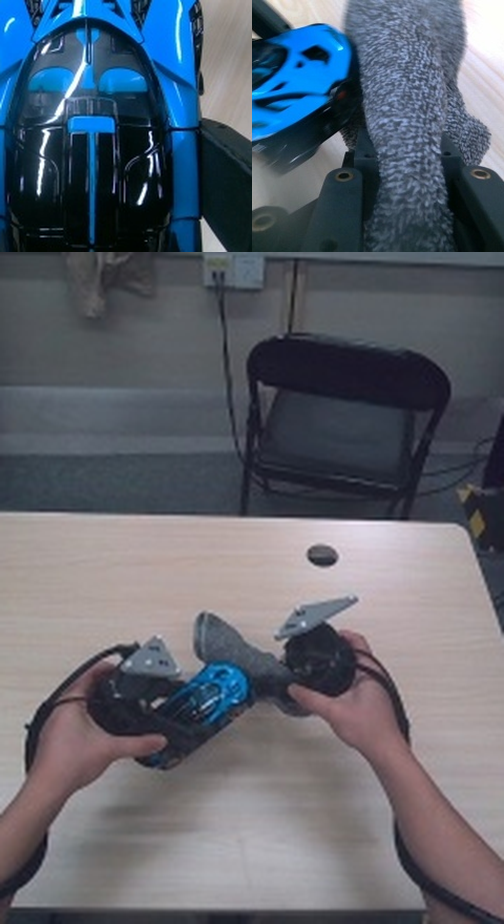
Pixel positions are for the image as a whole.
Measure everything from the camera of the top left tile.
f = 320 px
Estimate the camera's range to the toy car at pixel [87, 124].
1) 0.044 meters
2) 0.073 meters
2) 0.073 meters
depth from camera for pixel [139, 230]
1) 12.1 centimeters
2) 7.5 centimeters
2) 7.5 centimeters
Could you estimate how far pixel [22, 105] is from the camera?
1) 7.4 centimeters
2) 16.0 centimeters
1) 7.4 centimeters
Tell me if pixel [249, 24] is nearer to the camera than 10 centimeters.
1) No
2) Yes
1) No
